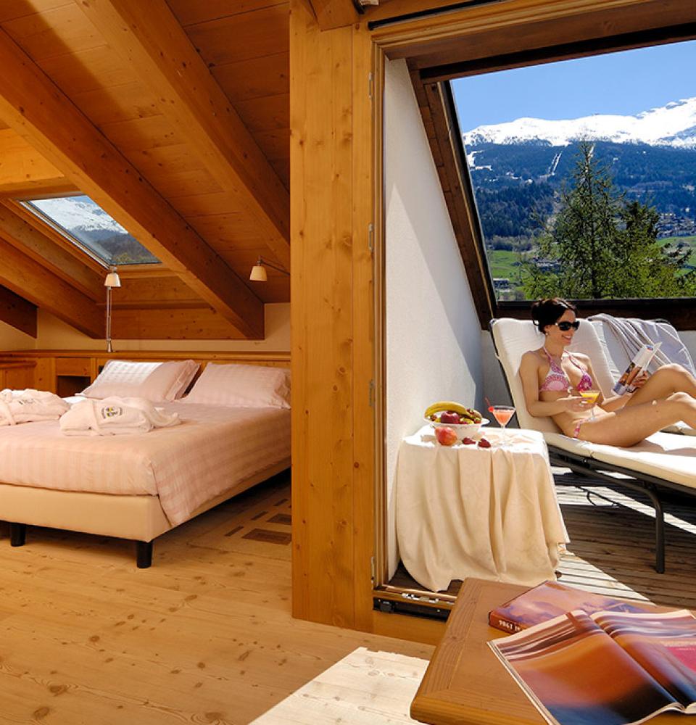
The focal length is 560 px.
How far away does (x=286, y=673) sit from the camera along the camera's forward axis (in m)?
1.76

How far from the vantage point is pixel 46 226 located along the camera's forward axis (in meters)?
4.70

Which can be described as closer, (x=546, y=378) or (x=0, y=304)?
(x=546, y=378)

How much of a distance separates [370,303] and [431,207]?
4.49 ft

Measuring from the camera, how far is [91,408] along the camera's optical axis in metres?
2.95

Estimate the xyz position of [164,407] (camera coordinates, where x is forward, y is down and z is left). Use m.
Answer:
(4.06, 0.33, 1.34)

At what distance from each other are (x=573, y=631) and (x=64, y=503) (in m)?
2.51

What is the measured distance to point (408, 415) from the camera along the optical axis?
2451mm

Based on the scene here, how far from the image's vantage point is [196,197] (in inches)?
150

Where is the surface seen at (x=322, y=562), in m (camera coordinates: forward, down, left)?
(2.05, 0.74, 0.10)

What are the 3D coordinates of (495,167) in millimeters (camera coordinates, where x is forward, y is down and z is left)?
(4695, -1648, -1245)

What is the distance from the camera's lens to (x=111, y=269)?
517 centimetres

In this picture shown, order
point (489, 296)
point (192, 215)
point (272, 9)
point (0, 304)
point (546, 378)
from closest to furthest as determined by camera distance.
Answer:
point (272, 9) < point (546, 378) < point (192, 215) < point (489, 296) < point (0, 304)

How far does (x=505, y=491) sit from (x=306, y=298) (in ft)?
3.52

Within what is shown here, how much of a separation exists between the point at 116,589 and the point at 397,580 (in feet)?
3.94

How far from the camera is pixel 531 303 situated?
4902 millimetres

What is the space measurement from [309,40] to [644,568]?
8.11 ft

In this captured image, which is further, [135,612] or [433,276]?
[433,276]

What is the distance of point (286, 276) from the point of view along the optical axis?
4.59 metres

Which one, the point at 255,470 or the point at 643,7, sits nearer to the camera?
the point at 643,7

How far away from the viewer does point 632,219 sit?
4656mm

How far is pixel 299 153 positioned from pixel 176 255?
222 centimetres

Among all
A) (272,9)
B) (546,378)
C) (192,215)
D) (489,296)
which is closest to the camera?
(272,9)
